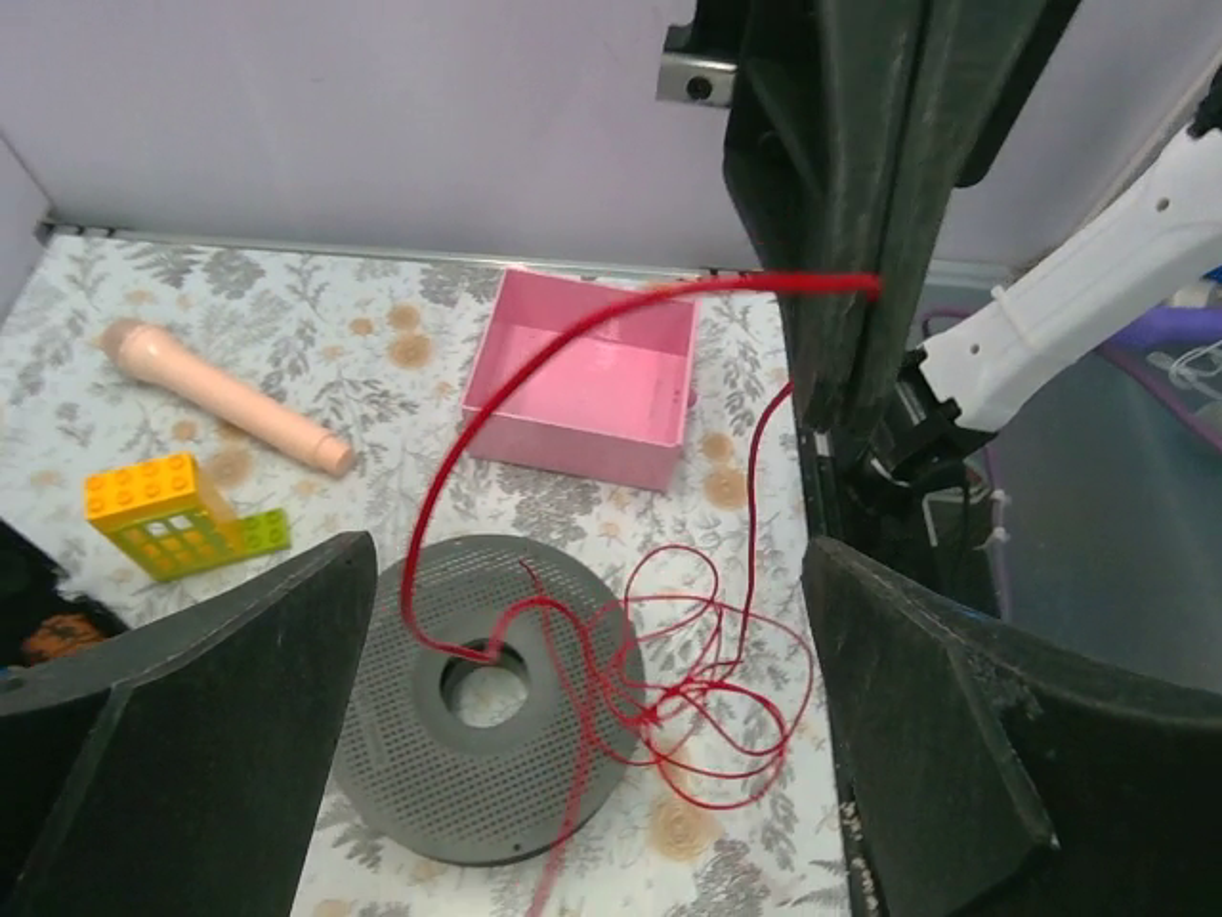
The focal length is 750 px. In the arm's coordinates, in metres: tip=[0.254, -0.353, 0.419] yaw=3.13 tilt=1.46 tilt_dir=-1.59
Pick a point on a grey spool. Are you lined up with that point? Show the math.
Grey spool: pixel (464, 793)
Spot straight below the gripper: (567, 814)
Error right in the image ≈ -0.059 m
Error up in the image ≈ 0.010 m
Image right, in the arm's axes = (cos(yaw), sin(yaw)) = (cos(3.13), sin(3.13)) = (-1.000, 0.012)
Image up, in the arm's axes = (-sin(yaw), cos(yaw)) = (-0.012, -1.000)
Move = error right * image right + error up * image up = -0.059 * (-1.000, 0.012) + 0.010 * (-0.012, -1.000) = (0.059, -0.011) m
Goal = tip + move = (0.254, -0.353) + (0.059, -0.011) = (0.313, -0.364) m
Distance to move = sqrt(0.059^2 + (-0.011)^2) = 0.060 m
Lined up (within 0.02 m)? 0.060 >= 0.02, so no
